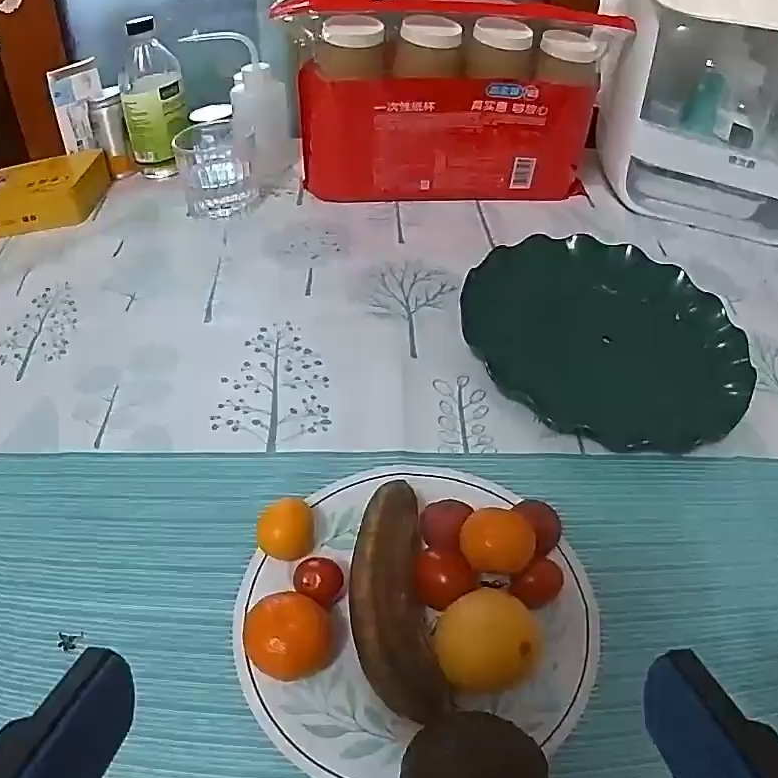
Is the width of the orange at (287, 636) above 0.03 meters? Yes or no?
Yes
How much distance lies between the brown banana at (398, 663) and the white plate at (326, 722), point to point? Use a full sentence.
The actual distance between the brown banana at (398, 663) and the white plate at (326, 722) is close to 0.053 meters.
